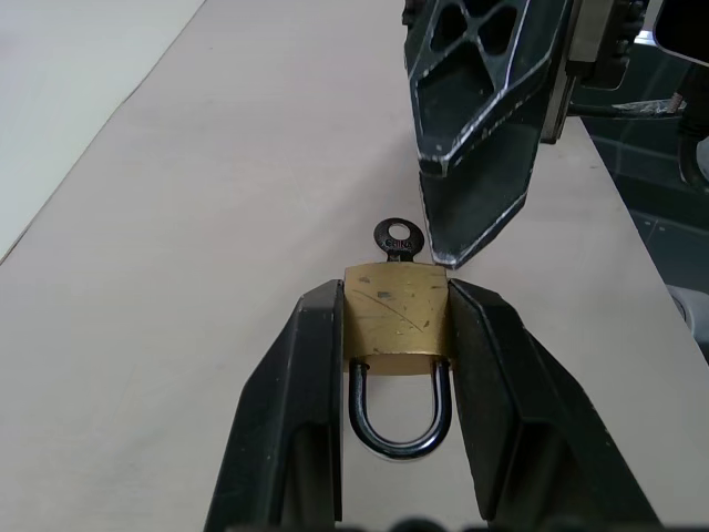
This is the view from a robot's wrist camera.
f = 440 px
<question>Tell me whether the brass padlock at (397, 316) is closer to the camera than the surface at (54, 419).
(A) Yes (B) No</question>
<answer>(A)</answer>
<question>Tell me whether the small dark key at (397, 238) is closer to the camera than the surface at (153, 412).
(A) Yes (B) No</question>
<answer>(A)</answer>
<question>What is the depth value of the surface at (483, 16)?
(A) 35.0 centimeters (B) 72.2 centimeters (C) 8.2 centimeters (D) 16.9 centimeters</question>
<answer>(C)</answer>
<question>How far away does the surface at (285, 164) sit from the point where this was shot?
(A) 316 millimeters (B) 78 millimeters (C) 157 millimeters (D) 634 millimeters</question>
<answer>(A)</answer>
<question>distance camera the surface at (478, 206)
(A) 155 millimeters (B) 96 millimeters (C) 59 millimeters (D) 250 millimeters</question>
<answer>(B)</answer>
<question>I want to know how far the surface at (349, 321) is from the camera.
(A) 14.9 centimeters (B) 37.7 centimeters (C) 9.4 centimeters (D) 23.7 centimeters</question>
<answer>(C)</answer>
